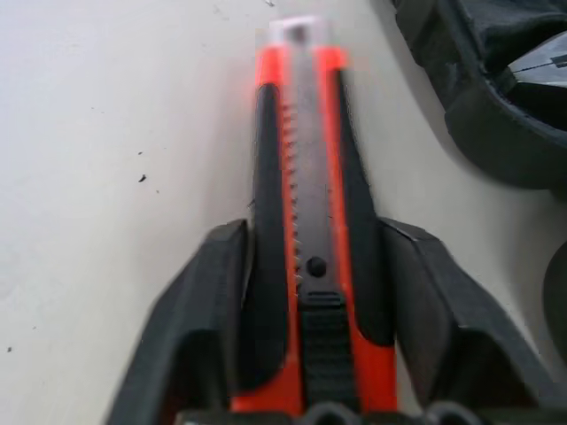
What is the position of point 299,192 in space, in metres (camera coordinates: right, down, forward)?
(0.004, -0.006, 0.089)

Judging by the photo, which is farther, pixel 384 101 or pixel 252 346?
pixel 384 101

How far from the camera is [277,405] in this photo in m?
0.07

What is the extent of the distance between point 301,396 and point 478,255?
0.06 metres

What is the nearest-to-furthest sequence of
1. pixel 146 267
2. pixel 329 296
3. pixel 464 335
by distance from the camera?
1. pixel 464 335
2. pixel 329 296
3. pixel 146 267

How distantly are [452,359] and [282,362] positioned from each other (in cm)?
3.3

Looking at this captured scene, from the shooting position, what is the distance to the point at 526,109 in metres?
0.09

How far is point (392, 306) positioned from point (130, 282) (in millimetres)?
71

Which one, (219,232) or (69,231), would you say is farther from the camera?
(69,231)

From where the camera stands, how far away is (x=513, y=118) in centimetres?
8.5

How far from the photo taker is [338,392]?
0.235 feet

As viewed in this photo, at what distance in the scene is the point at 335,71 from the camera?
0.10 meters

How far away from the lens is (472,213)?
0.10 m

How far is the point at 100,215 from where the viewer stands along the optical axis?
0.10m

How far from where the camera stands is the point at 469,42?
0.10 m

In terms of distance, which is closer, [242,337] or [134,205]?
[242,337]

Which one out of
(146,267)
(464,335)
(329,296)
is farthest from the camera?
(146,267)

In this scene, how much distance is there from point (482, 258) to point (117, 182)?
0.364 ft

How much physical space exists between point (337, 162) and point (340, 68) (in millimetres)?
33

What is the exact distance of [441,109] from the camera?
0.12 metres

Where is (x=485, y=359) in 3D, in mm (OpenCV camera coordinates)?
(34, 24, 58)

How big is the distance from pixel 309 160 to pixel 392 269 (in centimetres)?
3.5

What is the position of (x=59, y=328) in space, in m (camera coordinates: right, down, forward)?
(-0.060, 0.031, 0.094)
